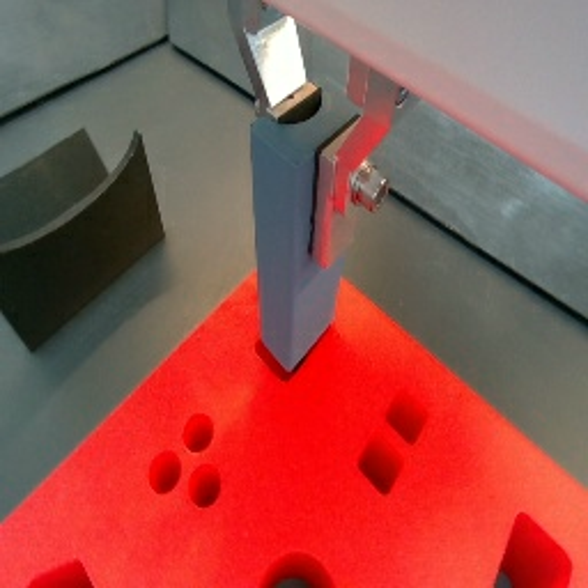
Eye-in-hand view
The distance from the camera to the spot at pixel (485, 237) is 30.3 centimetres.
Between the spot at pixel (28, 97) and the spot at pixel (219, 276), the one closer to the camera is the spot at pixel (219, 276).
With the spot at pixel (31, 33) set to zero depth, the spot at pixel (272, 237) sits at -22.2 centimetres.
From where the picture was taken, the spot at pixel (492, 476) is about 17.0 centimetres away.
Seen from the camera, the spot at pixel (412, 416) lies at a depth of 19.2 centimetres.
